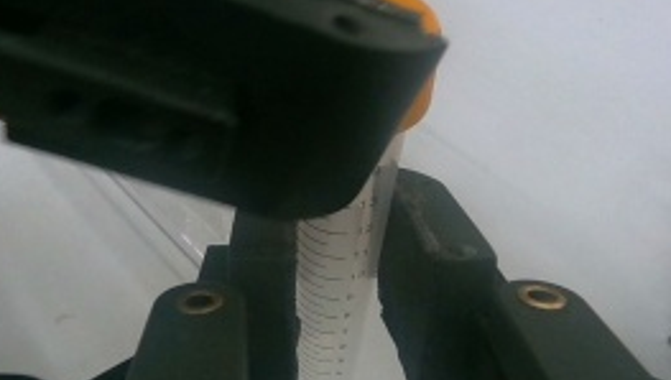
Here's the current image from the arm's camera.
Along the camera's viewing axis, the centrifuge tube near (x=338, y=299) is 9.8 cm out.
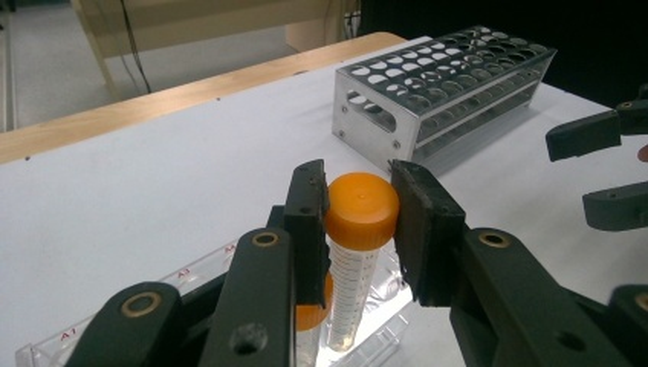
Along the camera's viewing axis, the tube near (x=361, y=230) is 9.4 cm out.
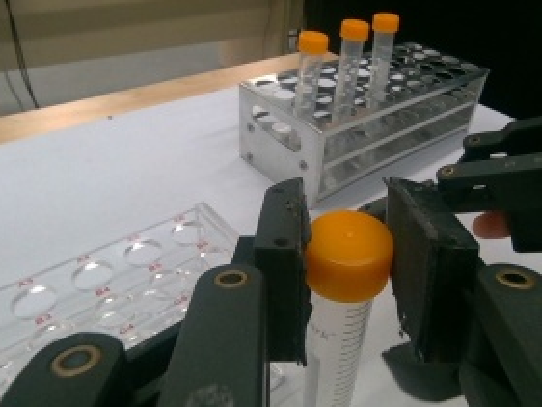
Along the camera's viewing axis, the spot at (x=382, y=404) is 21.7 cm out.
